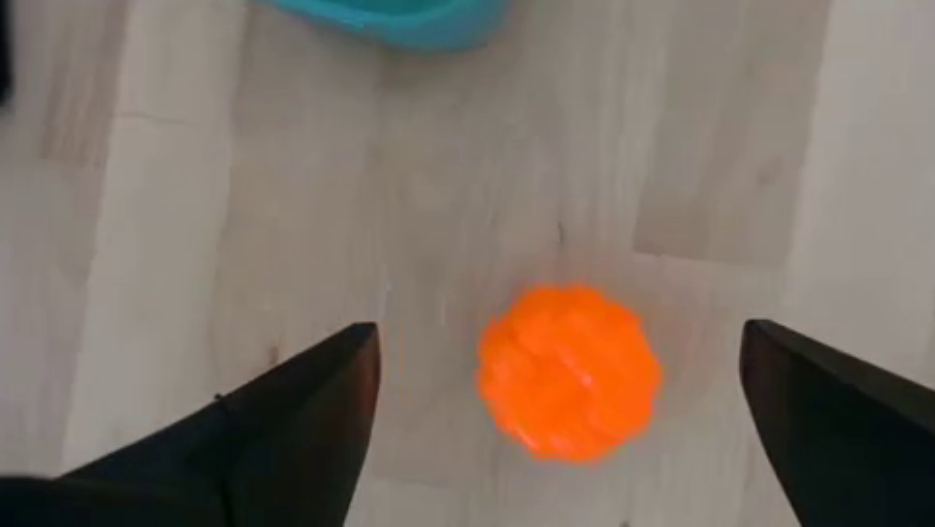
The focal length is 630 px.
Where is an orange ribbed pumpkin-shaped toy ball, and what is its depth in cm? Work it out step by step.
Pixel: (570, 374)
Edge pixels: (528, 294), (607, 451)
Size in pixels = √((607 - 528)² + (451 - 294)²) = 176 px
Actual size ≈ 5.5 cm
Distance = focal length · actual size / size in pixels = 630 · 5.5 / 176 = 19.7 cm
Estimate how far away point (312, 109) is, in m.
0.231
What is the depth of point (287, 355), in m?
0.230
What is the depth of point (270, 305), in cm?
23.1
